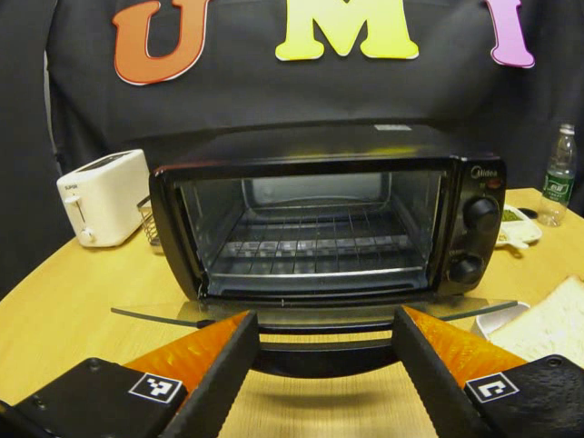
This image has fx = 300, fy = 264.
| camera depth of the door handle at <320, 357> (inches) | 5.5 |
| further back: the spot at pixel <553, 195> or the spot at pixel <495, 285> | spot at pixel <553, 195> |
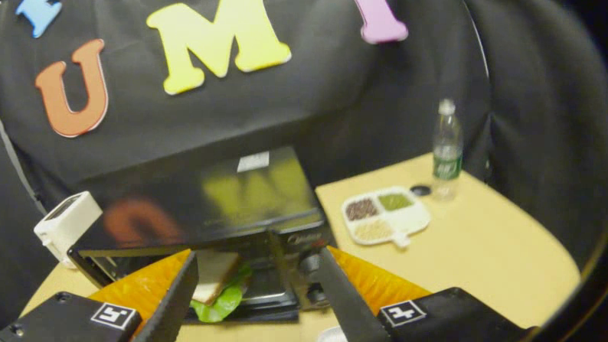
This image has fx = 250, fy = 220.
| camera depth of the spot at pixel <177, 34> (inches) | 18.9 |
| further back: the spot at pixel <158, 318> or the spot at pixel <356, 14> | spot at pixel <356, 14> |
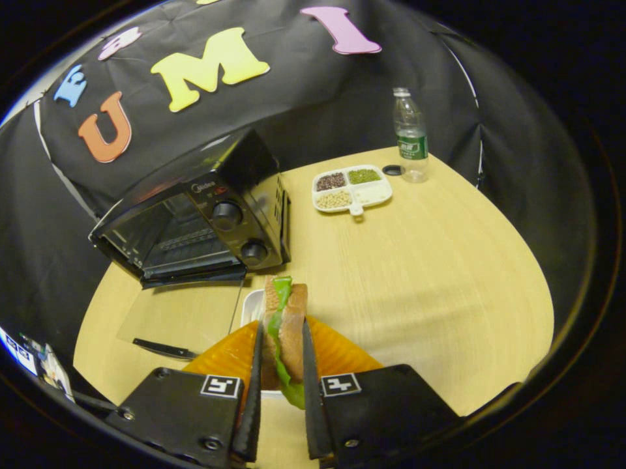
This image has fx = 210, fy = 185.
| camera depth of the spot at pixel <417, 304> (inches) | 8.8 |
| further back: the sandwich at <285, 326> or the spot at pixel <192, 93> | spot at pixel <192, 93> |
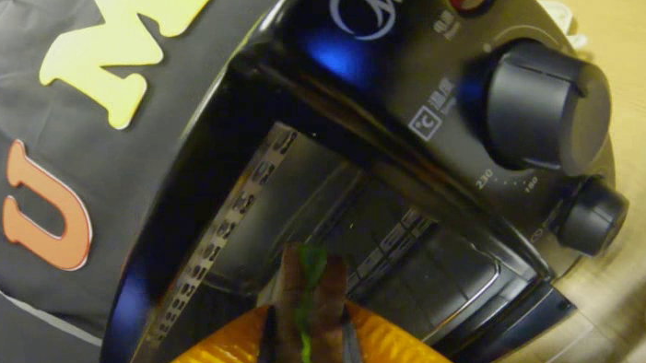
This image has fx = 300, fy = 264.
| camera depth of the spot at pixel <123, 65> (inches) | 15.5 |
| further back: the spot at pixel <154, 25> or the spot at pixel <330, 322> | spot at pixel <154, 25> |
